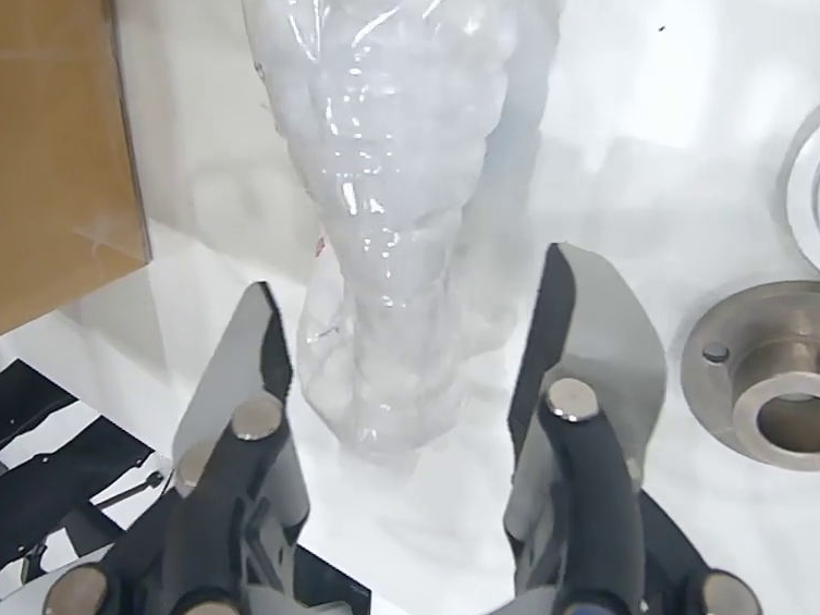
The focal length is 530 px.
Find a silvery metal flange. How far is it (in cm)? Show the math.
Location: (800, 373)
Edge pixels: (804, 281), (804, 470)
Size in the image = 470 - 281 = 189 px
Real size ~ 4.8 cm
Depth = focal length * real size / size in the image = 530 * 4.8 / 189 = 13.5 cm
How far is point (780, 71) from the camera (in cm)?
11.7
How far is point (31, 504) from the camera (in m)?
0.872
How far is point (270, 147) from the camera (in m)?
0.206
